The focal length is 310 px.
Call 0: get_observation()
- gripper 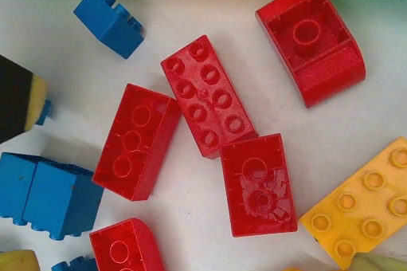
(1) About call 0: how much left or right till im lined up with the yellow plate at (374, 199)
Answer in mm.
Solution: right 87
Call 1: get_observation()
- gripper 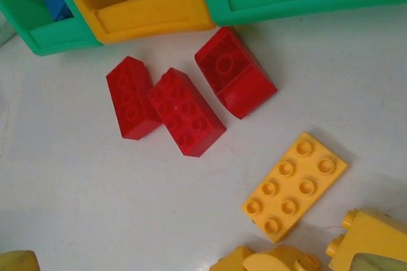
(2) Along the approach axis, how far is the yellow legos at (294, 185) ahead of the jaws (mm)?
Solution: 88
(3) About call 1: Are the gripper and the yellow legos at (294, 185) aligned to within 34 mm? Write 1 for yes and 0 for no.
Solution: 0
